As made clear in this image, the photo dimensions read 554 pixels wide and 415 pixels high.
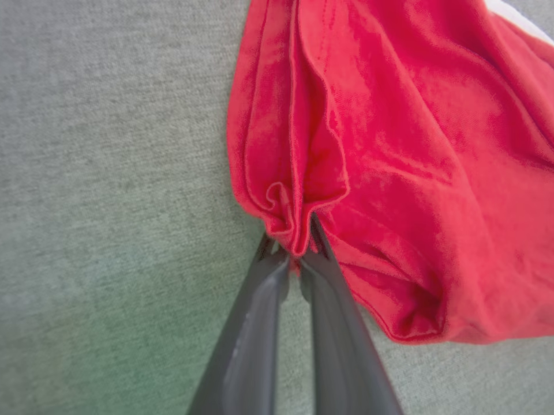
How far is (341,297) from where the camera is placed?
2.69 inches

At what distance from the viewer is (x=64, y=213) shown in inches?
3.45

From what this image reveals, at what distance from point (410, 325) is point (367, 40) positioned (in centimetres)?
11.8

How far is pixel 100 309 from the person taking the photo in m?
0.090

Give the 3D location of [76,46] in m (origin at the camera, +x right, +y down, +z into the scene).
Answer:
(-0.066, -0.053, 0.089)

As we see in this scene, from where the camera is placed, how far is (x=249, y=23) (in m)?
0.102

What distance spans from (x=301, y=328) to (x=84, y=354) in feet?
0.235

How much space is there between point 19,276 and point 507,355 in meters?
0.205

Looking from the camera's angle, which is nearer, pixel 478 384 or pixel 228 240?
pixel 228 240

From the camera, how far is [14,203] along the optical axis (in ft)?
0.277

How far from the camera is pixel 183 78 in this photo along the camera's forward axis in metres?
0.097

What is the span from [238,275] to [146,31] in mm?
90

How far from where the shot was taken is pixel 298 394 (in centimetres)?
10.6

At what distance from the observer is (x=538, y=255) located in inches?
5.20

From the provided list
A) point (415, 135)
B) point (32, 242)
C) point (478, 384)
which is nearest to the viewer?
point (32, 242)

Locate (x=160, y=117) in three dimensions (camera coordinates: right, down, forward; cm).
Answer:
(-3.9, -3.1, 9.5)

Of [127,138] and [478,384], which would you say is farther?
[478,384]

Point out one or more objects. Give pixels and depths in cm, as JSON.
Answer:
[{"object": "garment", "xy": [434, 202], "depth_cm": 10.2}]
